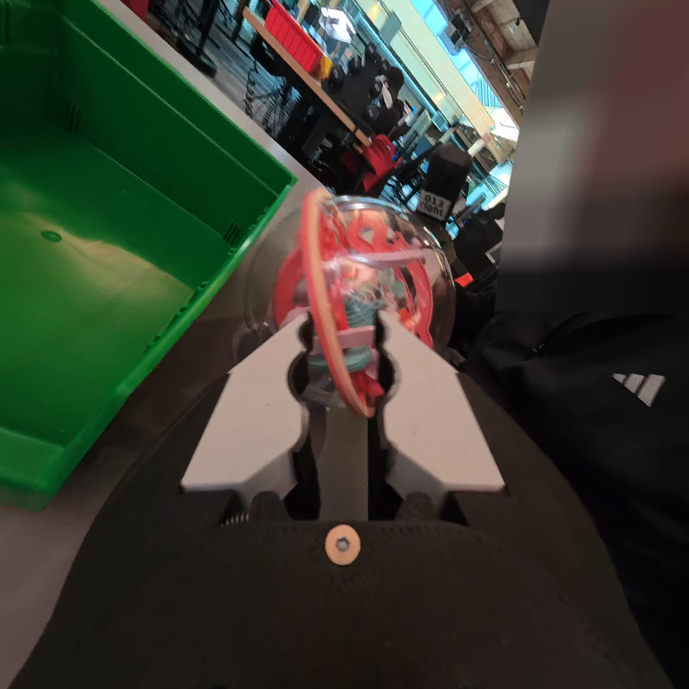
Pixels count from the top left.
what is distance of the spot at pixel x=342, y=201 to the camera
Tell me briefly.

The z-distance from the camera to the spot at pixel x=342, y=201 is 7.1 inches.

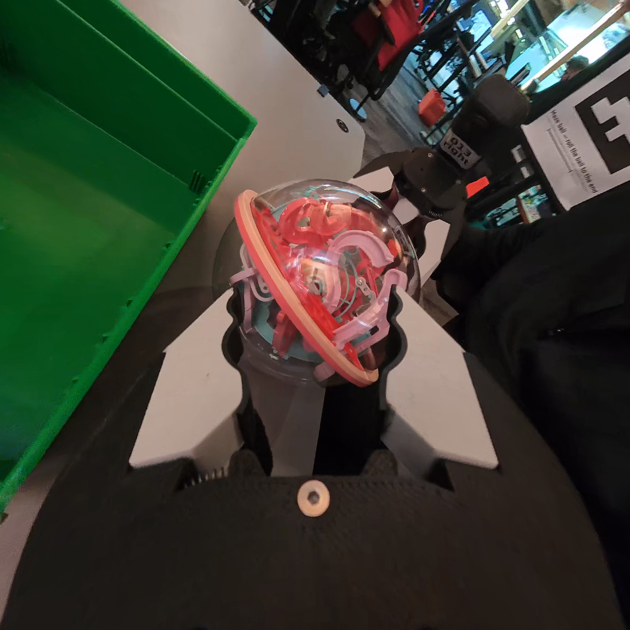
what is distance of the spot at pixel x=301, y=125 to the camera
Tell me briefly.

The z-distance from the camera to the spot at pixel x=301, y=125 is 18.4 inches.

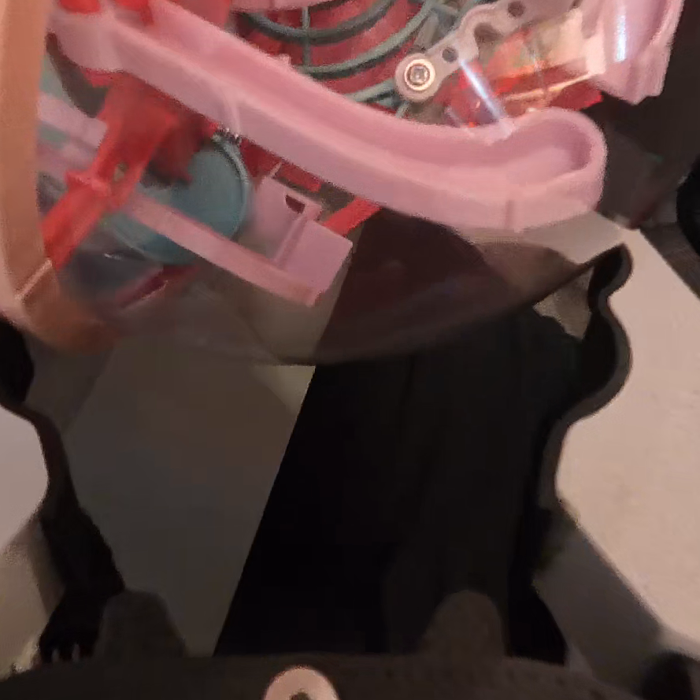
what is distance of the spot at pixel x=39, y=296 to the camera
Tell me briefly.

The z-distance from the camera to the spot at pixel x=39, y=296 is 3.0 inches.

